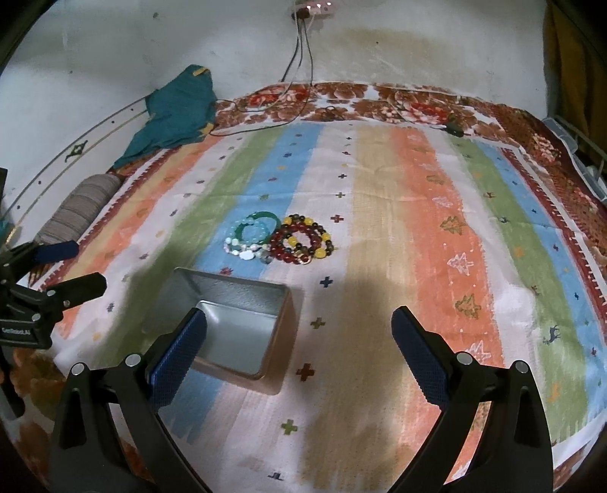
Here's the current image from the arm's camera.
1. How far does the camera sit from point [400, 398] (centimeters)?
17.4
2. Find the tin. Give the pixel, then the depth in centimeters. Write "None" for anything that's not in the picture.
[231, 322], 25.7cm
3. What distance is point [326, 352] from the camera at (centimeters)?
22.0
